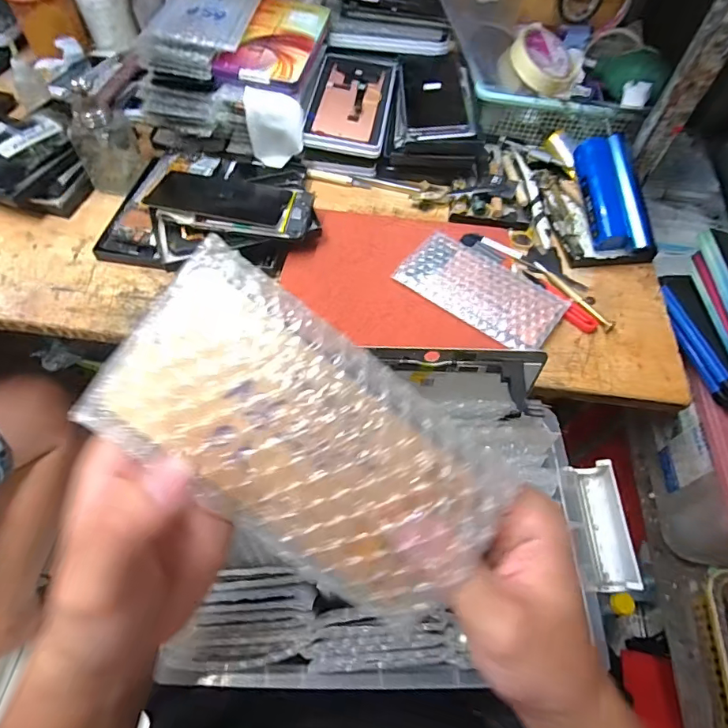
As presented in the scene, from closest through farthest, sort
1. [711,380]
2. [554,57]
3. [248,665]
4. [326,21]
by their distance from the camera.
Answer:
[248,665], [711,380], [326,21], [554,57]

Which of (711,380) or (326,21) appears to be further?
(326,21)

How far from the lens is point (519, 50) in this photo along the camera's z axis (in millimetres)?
609

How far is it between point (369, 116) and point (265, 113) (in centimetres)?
13.3

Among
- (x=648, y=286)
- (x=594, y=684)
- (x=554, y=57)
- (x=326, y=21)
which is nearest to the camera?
(x=594, y=684)

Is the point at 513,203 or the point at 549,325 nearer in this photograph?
the point at 549,325

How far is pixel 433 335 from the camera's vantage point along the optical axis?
1.527 ft

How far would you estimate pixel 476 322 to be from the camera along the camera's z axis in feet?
1.554

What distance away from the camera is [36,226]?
0.534 metres

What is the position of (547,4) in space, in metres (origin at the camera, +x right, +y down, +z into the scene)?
(0.247, -0.484, 0.625)

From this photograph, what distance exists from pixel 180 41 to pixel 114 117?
0.110 meters

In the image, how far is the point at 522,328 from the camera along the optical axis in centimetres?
46.5

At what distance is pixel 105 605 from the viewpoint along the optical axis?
16.6cm

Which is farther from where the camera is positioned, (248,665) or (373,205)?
(373,205)

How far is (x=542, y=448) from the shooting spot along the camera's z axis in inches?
14.36

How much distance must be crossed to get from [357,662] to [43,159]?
1.976 ft

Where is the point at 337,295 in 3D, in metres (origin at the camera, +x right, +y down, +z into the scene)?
(-0.028, -0.073, 0.497)

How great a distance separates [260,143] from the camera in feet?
1.813

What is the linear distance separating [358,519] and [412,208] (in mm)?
463

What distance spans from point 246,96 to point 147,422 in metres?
0.462

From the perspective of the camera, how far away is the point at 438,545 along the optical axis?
0.623 ft

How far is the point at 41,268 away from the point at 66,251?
0.109 ft

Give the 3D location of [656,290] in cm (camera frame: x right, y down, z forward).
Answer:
(32.3, -8.1, 51.3)
